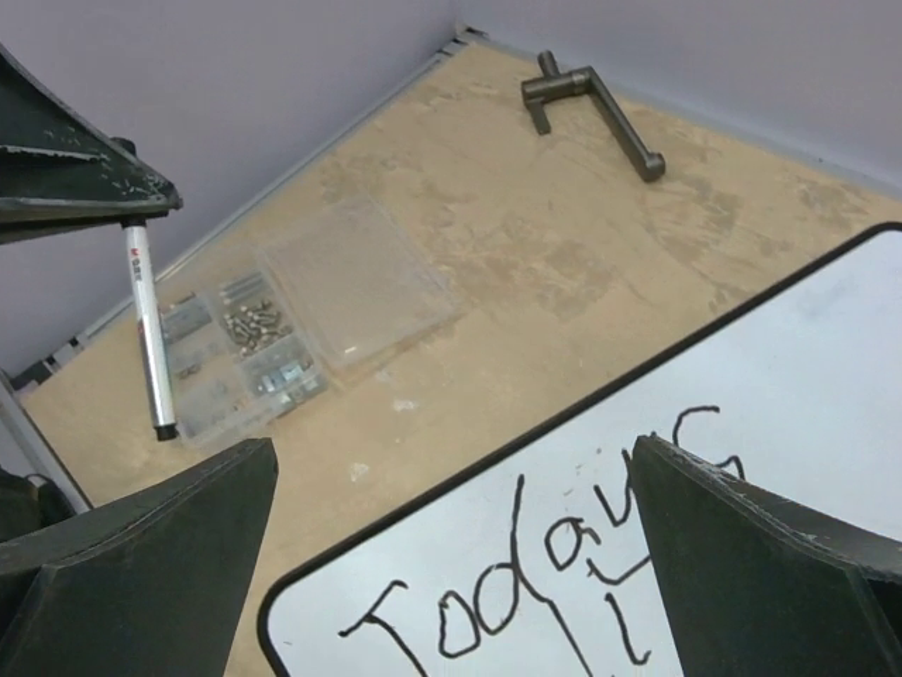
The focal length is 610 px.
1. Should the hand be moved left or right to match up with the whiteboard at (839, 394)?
right
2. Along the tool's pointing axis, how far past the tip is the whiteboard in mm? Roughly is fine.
125
